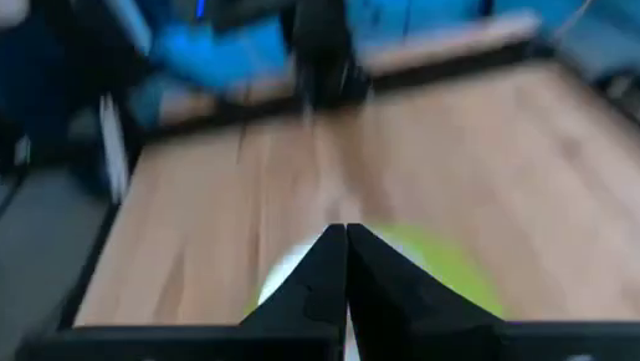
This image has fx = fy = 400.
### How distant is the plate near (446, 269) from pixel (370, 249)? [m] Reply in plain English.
The segment joining pixel (370, 249) and the plate near (446, 269) has a length of 0.365 meters.

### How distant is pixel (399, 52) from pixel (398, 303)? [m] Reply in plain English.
The segment joining pixel (398, 303) and pixel (399, 52) has a length of 0.793 meters.

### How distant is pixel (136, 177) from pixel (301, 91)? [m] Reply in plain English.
The segment joining pixel (301, 91) and pixel (136, 177) has a length of 0.321 meters.

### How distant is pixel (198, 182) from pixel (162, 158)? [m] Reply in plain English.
The segment joining pixel (162, 158) and pixel (198, 182) has a length of 0.118 meters.

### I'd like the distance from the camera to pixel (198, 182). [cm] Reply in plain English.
The range from the camera to pixel (198, 182) is 62.9 centimeters.

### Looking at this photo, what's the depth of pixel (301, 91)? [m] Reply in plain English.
From the viewpoint of this photo, pixel (301, 91) is 0.717 meters away.

